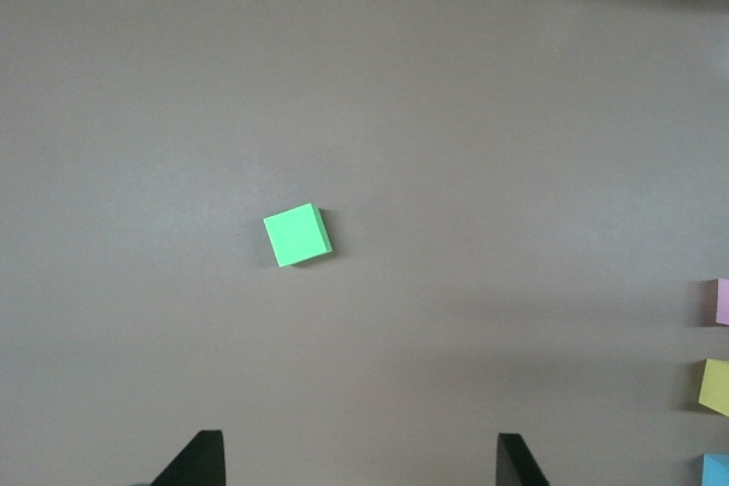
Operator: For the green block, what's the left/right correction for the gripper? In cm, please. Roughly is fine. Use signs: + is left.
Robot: 10
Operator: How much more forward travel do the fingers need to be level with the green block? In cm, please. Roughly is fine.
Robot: 40
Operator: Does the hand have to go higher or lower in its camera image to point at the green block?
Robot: up
